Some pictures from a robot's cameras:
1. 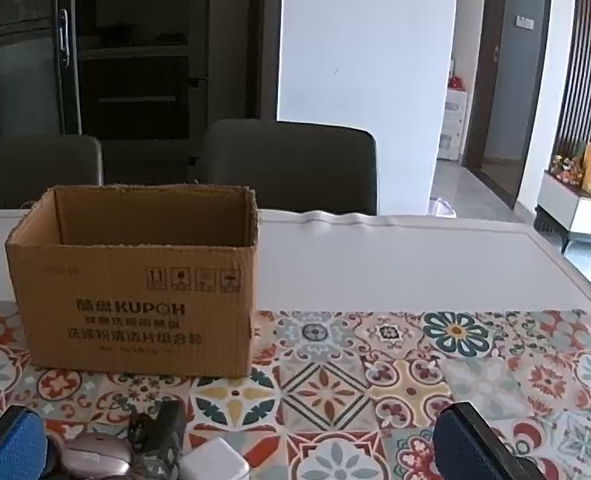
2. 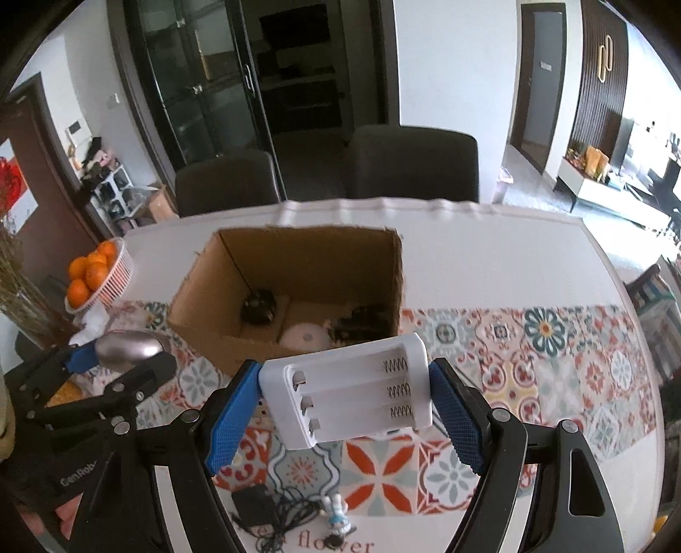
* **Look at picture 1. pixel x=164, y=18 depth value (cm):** 247.2
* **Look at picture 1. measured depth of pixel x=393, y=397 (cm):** 45.8
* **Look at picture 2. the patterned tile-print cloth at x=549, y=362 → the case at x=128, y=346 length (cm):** 47.9
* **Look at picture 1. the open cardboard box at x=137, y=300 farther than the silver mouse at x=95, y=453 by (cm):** 7.4
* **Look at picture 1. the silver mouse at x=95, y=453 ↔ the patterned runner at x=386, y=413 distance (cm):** 27.0
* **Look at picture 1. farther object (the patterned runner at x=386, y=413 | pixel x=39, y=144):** pixel x=39, y=144
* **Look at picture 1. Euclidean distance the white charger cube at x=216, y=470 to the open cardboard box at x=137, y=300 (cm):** 16.3
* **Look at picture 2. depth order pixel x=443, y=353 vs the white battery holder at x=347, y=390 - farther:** pixel x=443, y=353
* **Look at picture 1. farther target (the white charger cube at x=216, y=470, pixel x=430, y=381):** pixel x=430, y=381
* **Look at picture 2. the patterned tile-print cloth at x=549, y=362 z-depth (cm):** 29.6
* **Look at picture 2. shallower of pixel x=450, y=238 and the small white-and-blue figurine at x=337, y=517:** small white-and-blue figurine at x=337, y=517
